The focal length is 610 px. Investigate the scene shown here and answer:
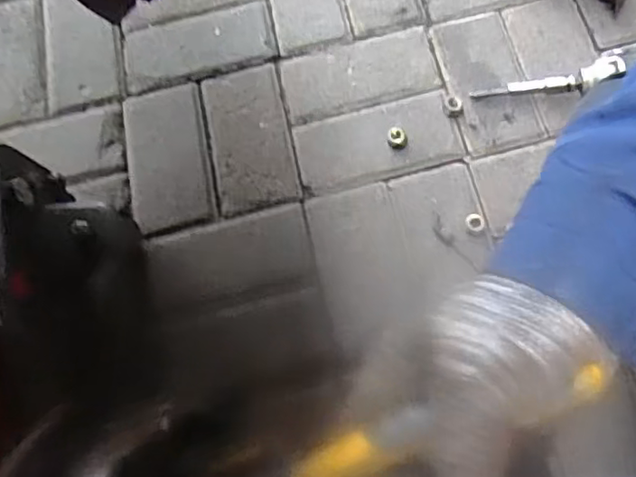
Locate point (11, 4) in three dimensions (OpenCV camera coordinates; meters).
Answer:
(-0.419, -0.329, 0.899)

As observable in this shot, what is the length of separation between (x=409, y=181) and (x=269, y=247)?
0.178 metres

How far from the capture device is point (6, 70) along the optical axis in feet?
2.875

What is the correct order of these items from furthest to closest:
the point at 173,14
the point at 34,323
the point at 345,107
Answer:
the point at 173,14
the point at 345,107
the point at 34,323

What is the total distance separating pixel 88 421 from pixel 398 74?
0.568 meters

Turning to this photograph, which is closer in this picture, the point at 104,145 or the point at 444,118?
the point at 444,118

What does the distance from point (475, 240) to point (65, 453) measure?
46.4cm

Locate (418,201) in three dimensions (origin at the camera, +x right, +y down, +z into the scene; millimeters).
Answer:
(118, -43, 691)

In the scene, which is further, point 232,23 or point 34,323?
point 232,23

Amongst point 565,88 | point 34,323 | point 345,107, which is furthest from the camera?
point 345,107

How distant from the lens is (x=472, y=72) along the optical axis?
0.740 metres

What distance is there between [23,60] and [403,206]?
0.563 meters

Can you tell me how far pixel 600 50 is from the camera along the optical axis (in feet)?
2.356

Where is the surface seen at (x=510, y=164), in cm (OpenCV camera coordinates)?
(23.0, -8.8, 68.9)

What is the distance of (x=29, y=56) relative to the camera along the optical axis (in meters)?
0.877

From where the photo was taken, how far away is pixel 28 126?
0.831 metres

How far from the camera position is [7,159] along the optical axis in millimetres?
674

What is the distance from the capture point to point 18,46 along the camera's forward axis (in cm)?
88.7

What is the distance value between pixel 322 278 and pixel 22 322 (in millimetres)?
279

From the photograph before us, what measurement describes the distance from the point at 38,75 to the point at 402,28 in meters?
0.491

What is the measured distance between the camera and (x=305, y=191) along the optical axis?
730 mm

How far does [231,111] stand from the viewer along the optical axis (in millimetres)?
784
